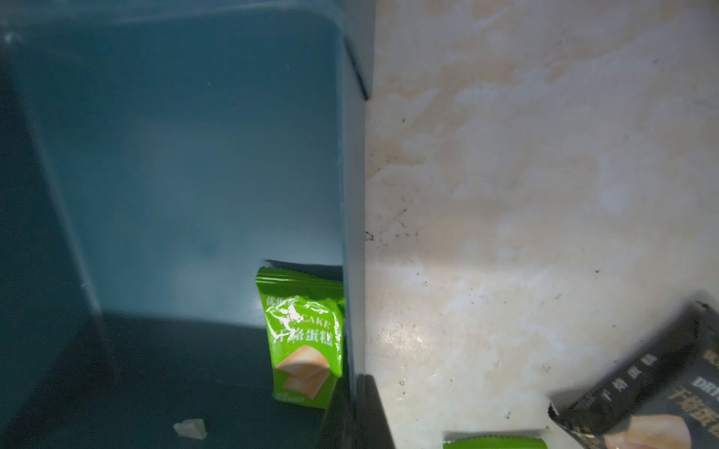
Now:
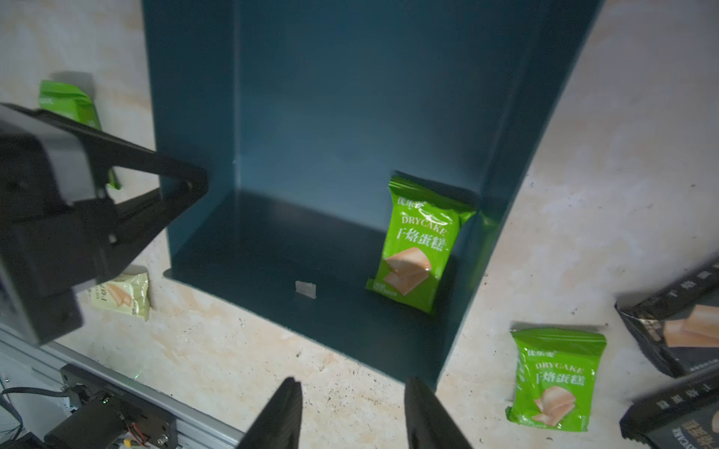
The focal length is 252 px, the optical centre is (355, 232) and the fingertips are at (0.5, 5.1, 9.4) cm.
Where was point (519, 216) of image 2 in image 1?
[420, 318]
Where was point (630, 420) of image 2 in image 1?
out of view
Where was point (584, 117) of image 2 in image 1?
[462, 208]
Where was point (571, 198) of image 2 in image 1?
[471, 294]
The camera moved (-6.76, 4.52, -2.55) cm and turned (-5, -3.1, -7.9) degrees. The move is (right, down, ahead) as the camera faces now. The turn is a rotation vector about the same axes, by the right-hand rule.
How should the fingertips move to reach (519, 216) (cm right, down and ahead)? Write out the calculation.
In image 1: (420, 318)
Lens distortion: small
With the camera's turn undone = (420, 318) rotated by (5, 3.1, 7.9) degrees = (422, 304)
Disparity in x = 422 - 519 = -97 px
Pixels from centre = 422 - 355 = 67 px
Depth = (focal length * move right - pixels from centre * move ahead) / disparity = (252 * (-6.76) - 67 * (-2.55)) / (-97) = (-1703.52 - (-170.85)) / (-97) = -1532.67 / (-97) = 15.8 cm
Right of the camera = (x - centre x) * depth / focal length = (519 - 355) * 15.8 / 252 = 10.3 cm
Down from the camera = (y - centre y) * depth / focal length = (216 - 232) * 15.8 / 252 = -1.0 cm
From the fingertips = (right, down, depth) - fingertips = (10.3, -1.0, 15.8) - (0.5, 5.1, 9.4) = (9.8, -6.1, 6.4) cm
Would the fingertips close on that exact spot? no
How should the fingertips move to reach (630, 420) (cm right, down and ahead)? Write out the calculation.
In image 1: out of view, so can't triangulate
Depth ≈ 17.3 cm
Right of the camera ≈ 19.0 cm
Down from the camera ≈ 12.1 cm
From the fingertips = (right, down, depth) - fingertips = (19.0, 12.1, 17.3) - (0.5, 5.1, 9.4) = (18.5, 7.0, 7.9) cm
Would the fingertips close on that exact spot? no
